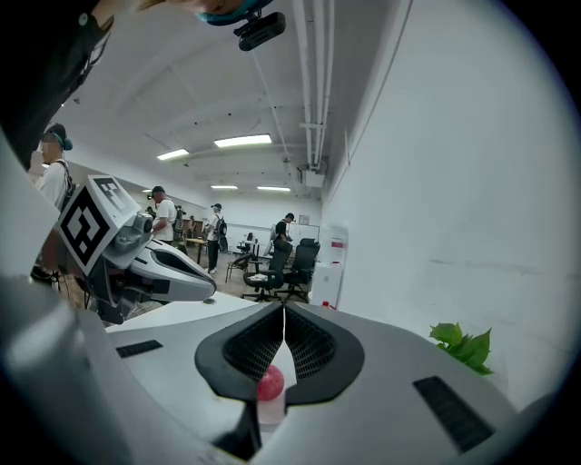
Relative to the camera, point (x=199, y=137) sits at a depth of 2.87 m.
distance from point (x=367, y=238) to point (x=327, y=160) is roughly 3.22 m
The distance between the lens and point (x=277, y=253) is 2.14 m.
The front-to-back separation from point (x=327, y=160) back to point (x=286, y=167) is 0.60 m.
The distance of point (x=277, y=253) from point (x=366, y=249) is about 1.45 m.
